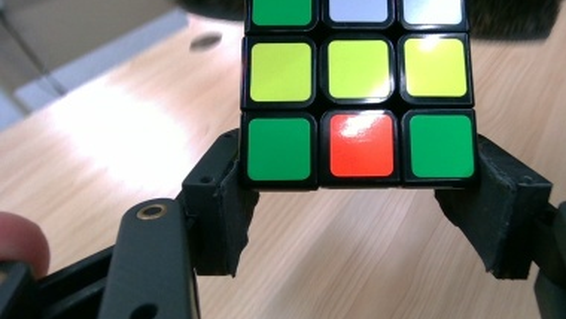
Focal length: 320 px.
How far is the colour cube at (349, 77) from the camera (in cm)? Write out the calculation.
Real size: about 5.7 cm
Opposite edges: (243, 77), (469, 77)
Apparent size = 469 - 243 = 226 px
Distance from the camera = focal length * real size / apparent size = 320 * 5.7 / 226 = 8.1 cm
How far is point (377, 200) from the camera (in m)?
0.23
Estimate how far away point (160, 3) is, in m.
1.56
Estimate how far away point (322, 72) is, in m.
0.08
